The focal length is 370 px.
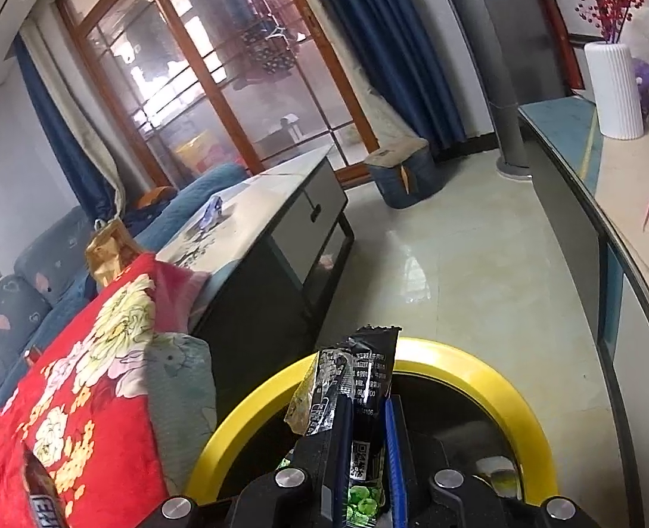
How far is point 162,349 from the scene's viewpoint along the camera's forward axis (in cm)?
39.8

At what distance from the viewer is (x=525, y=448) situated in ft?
0.522

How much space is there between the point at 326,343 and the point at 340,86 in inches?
60.15

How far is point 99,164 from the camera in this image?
2274mm

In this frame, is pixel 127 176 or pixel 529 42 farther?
pixel 127 176

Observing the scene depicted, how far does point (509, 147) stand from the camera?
4.586 ft

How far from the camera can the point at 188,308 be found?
0.732m

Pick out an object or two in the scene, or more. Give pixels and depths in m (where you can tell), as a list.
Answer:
- white vase (615,85): 0.457 m
- grey coffee table (275,223): 1.065 m
- chocolate bar (51,527)

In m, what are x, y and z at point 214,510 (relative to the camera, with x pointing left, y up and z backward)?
(0.028, -0.055, -0.068)

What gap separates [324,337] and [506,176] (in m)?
1.075

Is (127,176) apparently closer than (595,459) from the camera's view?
No

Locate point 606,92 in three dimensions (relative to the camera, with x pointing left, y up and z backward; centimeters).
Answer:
(-50.9, 35.3, -48.2)

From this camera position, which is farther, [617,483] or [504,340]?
[504,340]

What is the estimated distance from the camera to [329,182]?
4.822ft

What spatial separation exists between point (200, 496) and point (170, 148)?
2757 millimetres

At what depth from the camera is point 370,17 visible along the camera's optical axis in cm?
141.0

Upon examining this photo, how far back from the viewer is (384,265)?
1356mm

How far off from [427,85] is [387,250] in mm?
878
